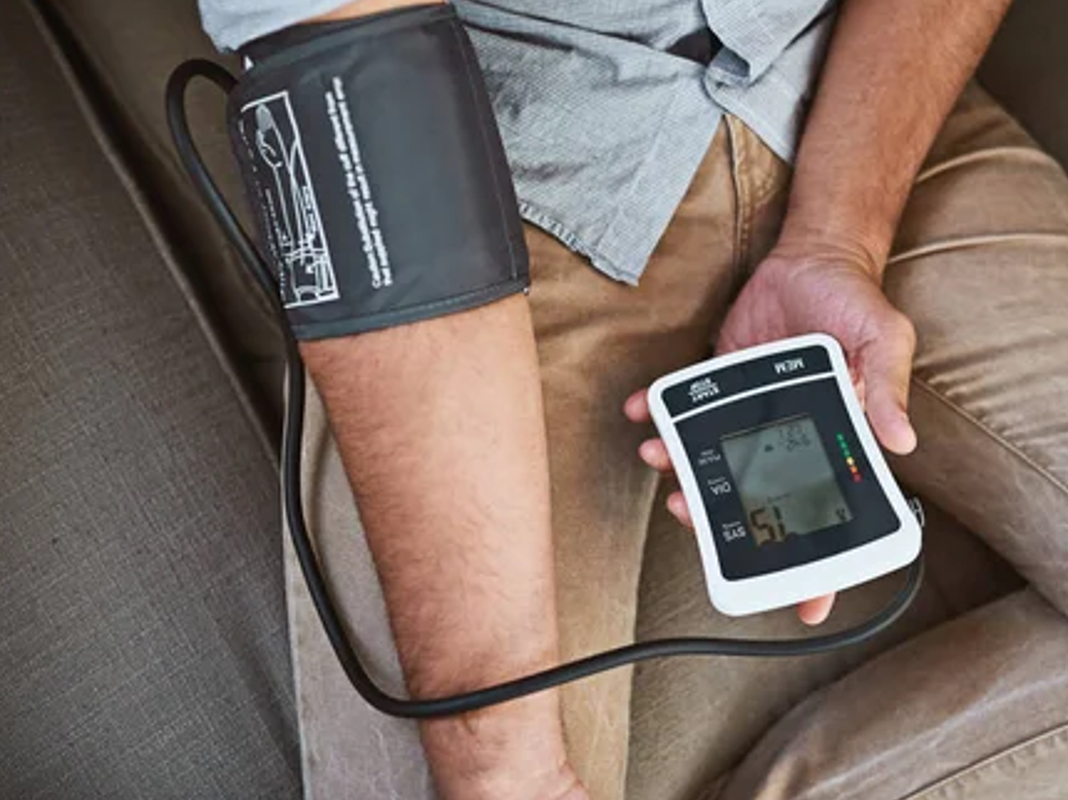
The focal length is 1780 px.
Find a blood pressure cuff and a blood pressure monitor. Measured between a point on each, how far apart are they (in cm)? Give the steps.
Blood pressure cuff: at (376, 172), depth ≈ 80.4 cm
Blood pressure monitor: at (781, 475), depth ≈ 87.9 cm
Offset across the image ≈ 23.4 cm
Depth offset = 87.9 − 80.4 = 7.5 cm
Distance = √(offset across the image² + depth offset²) = √(23.4² + 7.5²) = 24.6 cm
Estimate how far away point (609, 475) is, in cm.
95.7
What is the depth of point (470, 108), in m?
0.822
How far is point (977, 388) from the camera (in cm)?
100.0
